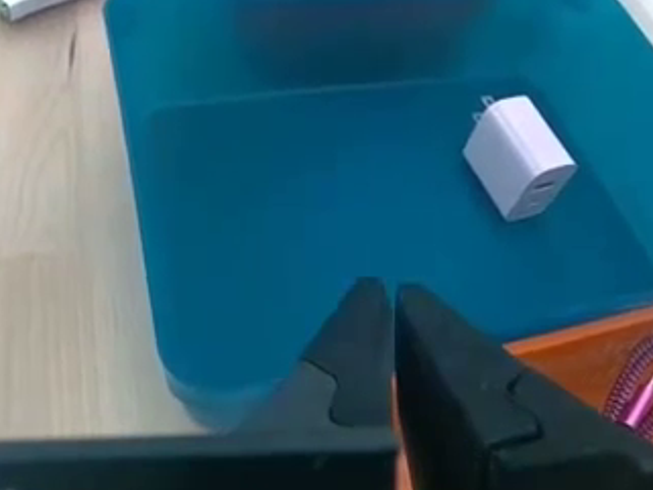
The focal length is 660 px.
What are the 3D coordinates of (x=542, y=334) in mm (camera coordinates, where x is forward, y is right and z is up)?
(228, 74, -31)

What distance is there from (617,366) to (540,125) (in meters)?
0.115

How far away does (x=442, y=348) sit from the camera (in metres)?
0.081

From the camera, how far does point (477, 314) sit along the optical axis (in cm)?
29.5

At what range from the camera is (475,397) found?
0.070 m

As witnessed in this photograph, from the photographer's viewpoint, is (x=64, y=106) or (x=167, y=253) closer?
(x=167, y=253)

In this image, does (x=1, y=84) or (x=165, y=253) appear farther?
(x=1, y=84)

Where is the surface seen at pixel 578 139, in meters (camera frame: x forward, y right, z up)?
(0.364, 0.141, 0.059)

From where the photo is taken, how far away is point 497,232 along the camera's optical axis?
0.322 m

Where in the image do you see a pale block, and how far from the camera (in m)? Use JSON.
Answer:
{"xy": [521, 159], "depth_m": 0.297}

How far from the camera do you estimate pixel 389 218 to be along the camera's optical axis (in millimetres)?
316

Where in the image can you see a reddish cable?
(643, 387)

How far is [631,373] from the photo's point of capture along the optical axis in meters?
0.245

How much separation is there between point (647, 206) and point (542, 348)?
146 mm

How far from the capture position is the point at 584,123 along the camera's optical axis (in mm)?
359

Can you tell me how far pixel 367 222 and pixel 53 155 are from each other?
0.486ft

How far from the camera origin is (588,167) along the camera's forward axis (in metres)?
0.356

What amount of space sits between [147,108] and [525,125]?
0.595ft

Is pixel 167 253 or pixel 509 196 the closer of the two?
pixel 167 253
